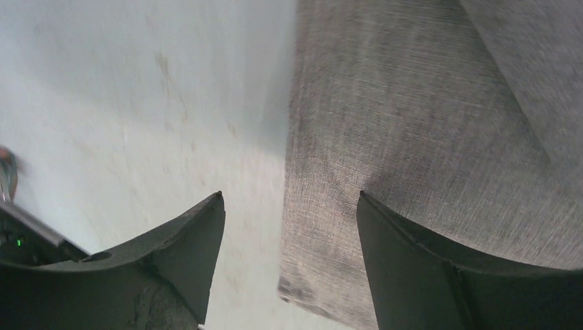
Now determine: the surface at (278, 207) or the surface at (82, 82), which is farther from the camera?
surface at (82, 82)
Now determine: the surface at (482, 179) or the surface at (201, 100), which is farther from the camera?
surface at (201, 100)
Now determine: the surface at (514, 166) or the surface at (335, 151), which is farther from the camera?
surface at (335, 151)
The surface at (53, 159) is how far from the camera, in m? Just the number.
0.288
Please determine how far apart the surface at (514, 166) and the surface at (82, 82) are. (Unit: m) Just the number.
0.265
